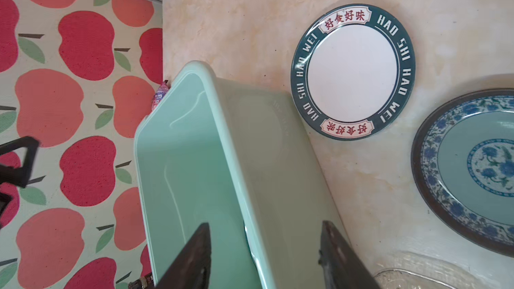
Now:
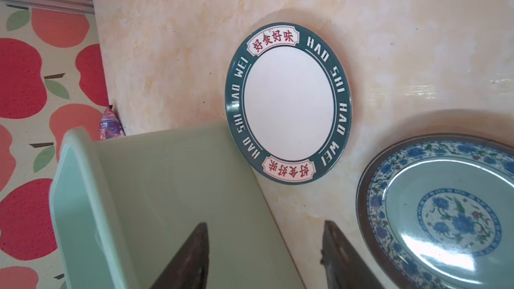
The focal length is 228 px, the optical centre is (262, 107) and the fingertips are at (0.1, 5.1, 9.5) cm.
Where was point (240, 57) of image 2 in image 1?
[311, 34]
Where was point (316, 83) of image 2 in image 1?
[381, 54]
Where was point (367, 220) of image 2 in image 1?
[420, 169]
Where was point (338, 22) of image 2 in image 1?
[406, 5]
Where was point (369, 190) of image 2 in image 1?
[424, 143]
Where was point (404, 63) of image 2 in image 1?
[465, 37]
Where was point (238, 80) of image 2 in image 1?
[305, 53]
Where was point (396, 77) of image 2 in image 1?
[456, 49]
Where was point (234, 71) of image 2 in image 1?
[302, 46]
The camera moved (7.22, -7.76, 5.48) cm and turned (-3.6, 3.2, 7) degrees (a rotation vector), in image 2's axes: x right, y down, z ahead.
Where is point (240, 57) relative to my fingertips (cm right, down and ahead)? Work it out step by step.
In image 1: (311, 34)
Lens distortion: small
With the camera's turn undone = (311, 34) rotated by (3.6, -3.2, -7) degrees = (289, 14)
Shift in x = 289 - 240 = 49 px
Pixels from centre = 289 - 262 = 27 px
Depth = (focal length * move right - pixels from centre * move ahead) / shift = (228 * 7.22 - 27 * 5.48) / 49 = (1646.16 - 147.96) / 49 = 1498.2 / 49 = 30.6 cm
Right of the camera ~ -2.9 cm
Down from the camera ~ -6.2 cm
Offset = (right, down, depth) - fingertips = (-2.9, -6.2, 30.6) - (0.1, 5.1, 9.5) = (-3.0, -11.3, 21.1) cm
Would closing now pinch that exact spot? no
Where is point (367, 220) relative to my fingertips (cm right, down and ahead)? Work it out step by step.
In image 1: (420, 169)
Lens distortion: small
With the camera's turn undone = (420, 169) rotated by (3.6, -3.2, -7) degrees = (405, 134)
Shift in y = 134 - 220 = -86 px
Pixels from centre = 134 - 107 = 27 px
Depth = (focal length * move down - pixels from centre * move ahead) / shift = (228 * (-7.76) - 27 * 5.48) / (-86) = (-1769.28 - 147.96) / (-86) = -1917.24 / (-86) = 22.3 cm
Right of the camera ~ 10.3 cm
Down from the camera ~ 10.4 cm
Offset = (right, down, depth) - fingertips = (10.3, 10.4, 22.3) - (0.1, 5.1, 9.5) = (10.2, 5.3, 12.8) cm
Would closing now pinch that exact spot? no
